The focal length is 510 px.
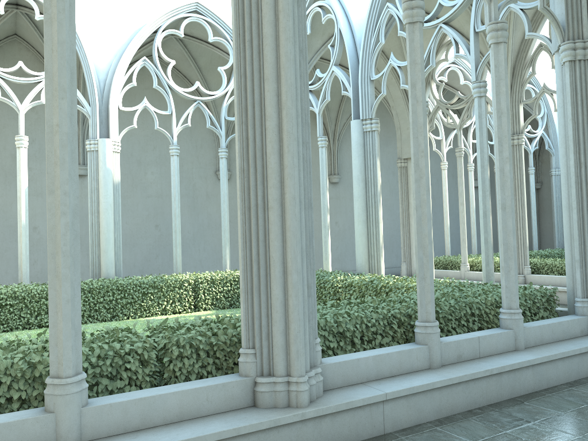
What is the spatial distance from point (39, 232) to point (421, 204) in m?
12.9

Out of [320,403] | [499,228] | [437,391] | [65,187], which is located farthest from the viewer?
[499,228]

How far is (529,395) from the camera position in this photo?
5167 mm

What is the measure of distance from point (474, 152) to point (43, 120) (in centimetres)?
1799

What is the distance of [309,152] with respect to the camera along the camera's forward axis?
177 inches

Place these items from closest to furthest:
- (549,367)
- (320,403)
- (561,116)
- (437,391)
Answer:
(320,403)
(437,391)
(549,367)
(561,116)

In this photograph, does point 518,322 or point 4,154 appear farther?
point 4,154

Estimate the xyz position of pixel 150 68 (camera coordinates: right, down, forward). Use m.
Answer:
(-3.47, -3.70, 12.35)

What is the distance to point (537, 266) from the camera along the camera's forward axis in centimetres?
1285

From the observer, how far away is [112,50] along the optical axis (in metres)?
12.5

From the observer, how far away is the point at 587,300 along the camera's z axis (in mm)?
6364

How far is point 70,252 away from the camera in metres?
3.45

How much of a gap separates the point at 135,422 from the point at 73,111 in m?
2.23

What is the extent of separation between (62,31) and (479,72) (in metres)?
6.48

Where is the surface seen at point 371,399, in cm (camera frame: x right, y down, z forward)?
(64, 148, 420)

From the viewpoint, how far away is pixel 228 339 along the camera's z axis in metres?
4.42

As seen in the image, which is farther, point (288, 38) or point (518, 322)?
point (518, 322)

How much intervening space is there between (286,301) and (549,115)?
767 inches

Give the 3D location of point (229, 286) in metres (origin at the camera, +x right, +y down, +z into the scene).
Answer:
(-1.51, 1.55, 12.04)

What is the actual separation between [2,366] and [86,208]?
1264 centimetres

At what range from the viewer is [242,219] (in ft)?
13.6

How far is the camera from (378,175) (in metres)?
10.4

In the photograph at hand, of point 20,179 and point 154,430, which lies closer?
point 154,430
